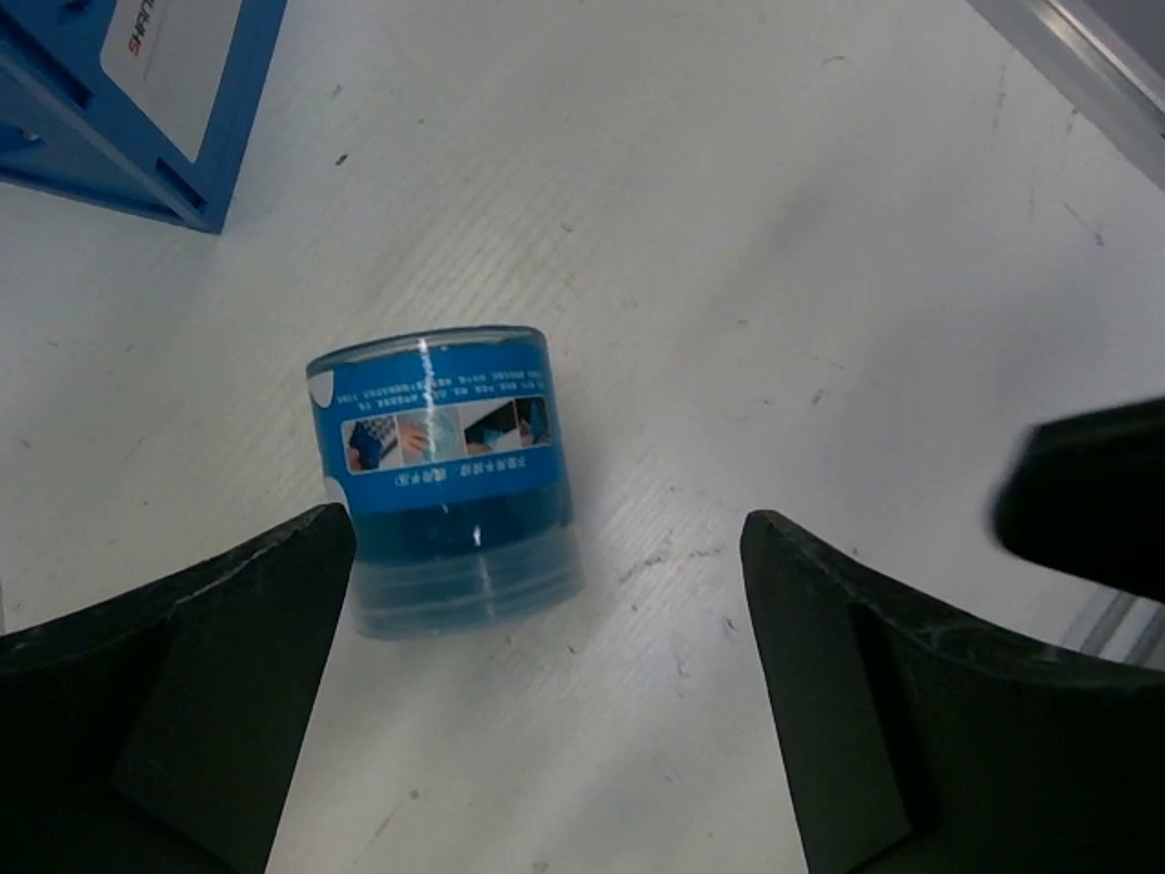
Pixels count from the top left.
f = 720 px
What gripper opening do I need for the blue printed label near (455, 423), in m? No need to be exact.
0.04 m
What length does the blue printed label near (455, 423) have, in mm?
58 mm
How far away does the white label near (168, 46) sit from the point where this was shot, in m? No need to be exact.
0.16 m
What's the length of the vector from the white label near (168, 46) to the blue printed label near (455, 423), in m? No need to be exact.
0.11 m
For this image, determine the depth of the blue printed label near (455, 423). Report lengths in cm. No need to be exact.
16 cm
